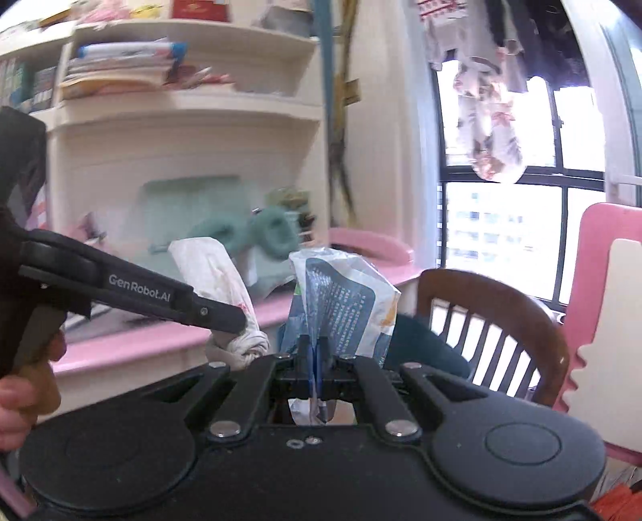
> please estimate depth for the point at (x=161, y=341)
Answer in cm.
About 37.6 centimetres.
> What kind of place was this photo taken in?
It looks like a room in a home, with shelves, chairs and a bright window.
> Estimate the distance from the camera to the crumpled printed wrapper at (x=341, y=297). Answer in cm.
Roughly 13.9 centimetres.
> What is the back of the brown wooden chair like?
It has a curved top rail with vertical slats below it.
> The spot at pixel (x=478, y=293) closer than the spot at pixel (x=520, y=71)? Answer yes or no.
Yes
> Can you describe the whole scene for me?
A black gripper is in the foreground, holding up a crumpled printed packet, with a hand on a black handle at the left. Behind it are white shelves with various items, a pink-edged desk and a wooden chair. Clothes hang in front of a bright window on the right.
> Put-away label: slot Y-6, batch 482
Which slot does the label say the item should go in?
Slot Y-6
